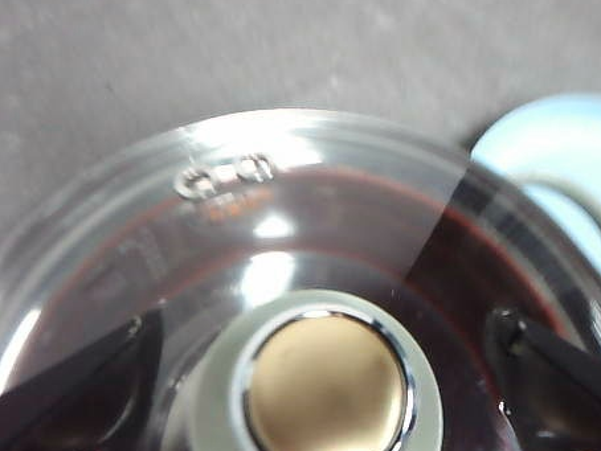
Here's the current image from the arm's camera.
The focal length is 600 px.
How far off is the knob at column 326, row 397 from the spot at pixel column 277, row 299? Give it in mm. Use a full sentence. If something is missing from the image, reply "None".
The Euclidean distance from the spot at pixel column 277, row 299 to the knob at column 326, row 397 measures 34 mm.
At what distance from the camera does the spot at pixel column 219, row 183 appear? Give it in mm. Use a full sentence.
From where the picture was taken, the spot at pixel column 219, row 183 is about 253 mm away.
